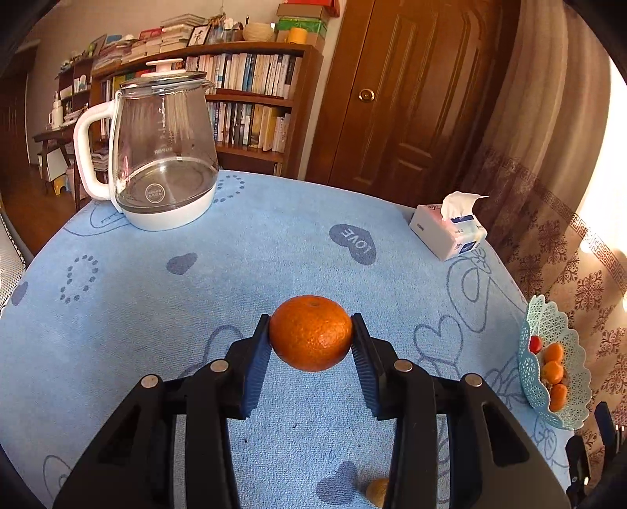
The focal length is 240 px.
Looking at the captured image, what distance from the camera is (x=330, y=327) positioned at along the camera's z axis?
0.332 feet

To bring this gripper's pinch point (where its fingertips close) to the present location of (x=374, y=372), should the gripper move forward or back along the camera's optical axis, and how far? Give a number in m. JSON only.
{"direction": "back", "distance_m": 0.054}

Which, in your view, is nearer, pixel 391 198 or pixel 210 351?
pixel 210 351

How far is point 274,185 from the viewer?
37.7 cm

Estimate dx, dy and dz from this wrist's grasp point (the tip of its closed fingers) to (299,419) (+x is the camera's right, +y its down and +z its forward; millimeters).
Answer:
(-8, 83, 17)

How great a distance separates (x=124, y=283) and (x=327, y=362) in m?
0.211

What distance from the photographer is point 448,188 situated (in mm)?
1093

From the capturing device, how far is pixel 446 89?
2.632 feet

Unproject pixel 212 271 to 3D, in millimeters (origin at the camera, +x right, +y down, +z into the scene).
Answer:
(-99, 13, 227)

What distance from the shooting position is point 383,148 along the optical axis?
1076mm

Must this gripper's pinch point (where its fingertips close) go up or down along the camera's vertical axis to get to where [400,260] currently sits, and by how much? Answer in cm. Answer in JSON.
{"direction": "up", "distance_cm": 3.2}

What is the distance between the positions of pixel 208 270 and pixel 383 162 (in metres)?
1.124

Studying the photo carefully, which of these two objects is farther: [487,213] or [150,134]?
[487,213]

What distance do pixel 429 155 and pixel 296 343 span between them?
1242 millimetres

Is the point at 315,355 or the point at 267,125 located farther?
the point at 267,125

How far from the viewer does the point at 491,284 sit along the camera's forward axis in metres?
0.313

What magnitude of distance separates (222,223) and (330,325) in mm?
232

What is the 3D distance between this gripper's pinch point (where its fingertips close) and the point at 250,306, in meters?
0.096

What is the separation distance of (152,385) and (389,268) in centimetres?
27.5

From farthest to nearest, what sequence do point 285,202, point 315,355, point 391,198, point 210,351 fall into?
point 391,198, point 285,202, point 210,351, point 315,355

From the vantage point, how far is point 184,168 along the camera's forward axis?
0.237 metres

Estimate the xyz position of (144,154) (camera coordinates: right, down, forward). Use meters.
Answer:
(-0.186, -0.116, 0.205)

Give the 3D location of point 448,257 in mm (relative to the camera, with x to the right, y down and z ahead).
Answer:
(209, -1, 324)

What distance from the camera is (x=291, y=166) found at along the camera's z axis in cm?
109.7

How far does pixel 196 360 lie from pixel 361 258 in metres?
0.215

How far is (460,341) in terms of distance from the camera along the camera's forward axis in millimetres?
222

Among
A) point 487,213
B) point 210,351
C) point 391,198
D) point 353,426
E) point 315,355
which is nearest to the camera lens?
point 315,355
